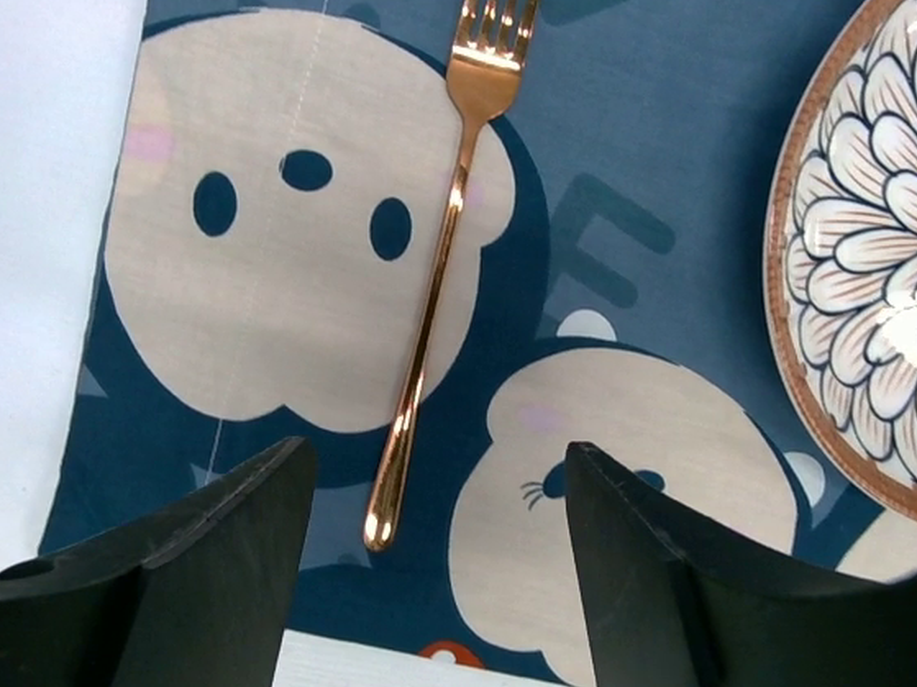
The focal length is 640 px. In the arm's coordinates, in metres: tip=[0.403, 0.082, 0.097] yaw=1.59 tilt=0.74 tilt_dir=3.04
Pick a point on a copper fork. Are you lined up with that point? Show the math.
Copper fork: at (435, 287)
Where the gripper would land, going straight down: (424, 395)
Offset right in the image: about 0.004 m
Offset up in the image: about 0.037 m
Image right, in the arm's axes = (cos(yaw), sin(yaw)) = (cos(1.59), sin(1.59)) = (-0.019, 1.000)
Image up, in the arm's axes = (-sin(yaw), cos(yaw)) = (-1.000, -0.019)
Move = offset right * image right + offset up * image up = 0.004 * (-0.019, 1.000) + 0.037 * (-1.000, -0.019) = (-0.037, 0.003) m
New position = tip + move = (0.403, 0.082) + (-0.037, 0.003) = (0.366, 0.085) m
Length of the move = sqrt((-0.037)^2 + 0.003^2) = 0.037 m
Lined up (within 0.02 m)? 0.037 >= 0.02, so no
